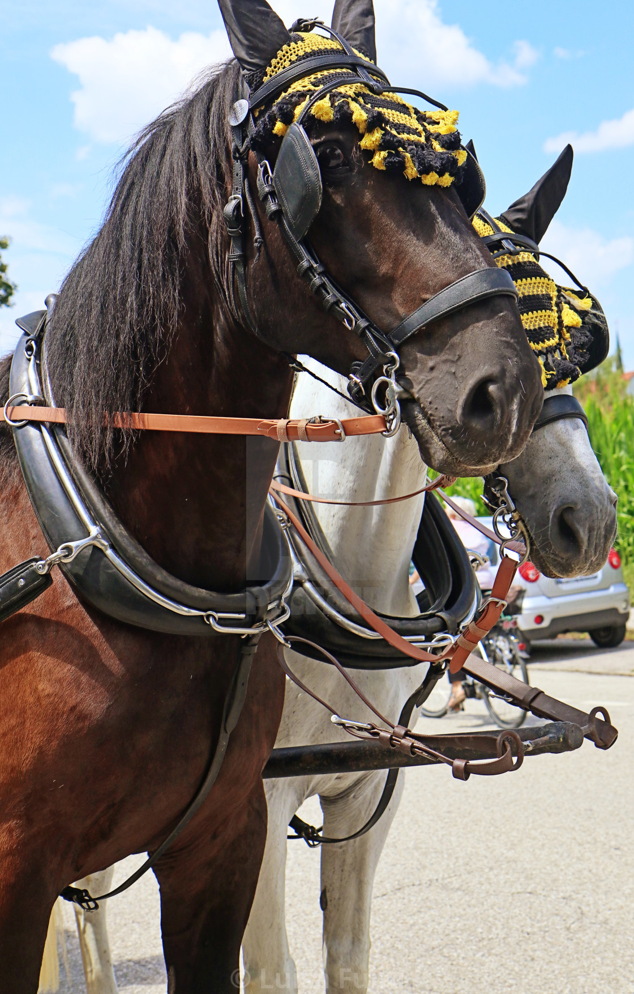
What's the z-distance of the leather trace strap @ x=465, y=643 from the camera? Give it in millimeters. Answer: About 2784 millimeters from the camera.
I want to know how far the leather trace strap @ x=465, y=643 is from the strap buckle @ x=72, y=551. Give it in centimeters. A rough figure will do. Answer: The distance is about 95 centimeters.
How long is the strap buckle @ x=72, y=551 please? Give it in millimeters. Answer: close to 114 millimeters
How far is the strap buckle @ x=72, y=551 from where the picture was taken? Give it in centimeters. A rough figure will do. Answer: Looks like 215 centimeters.
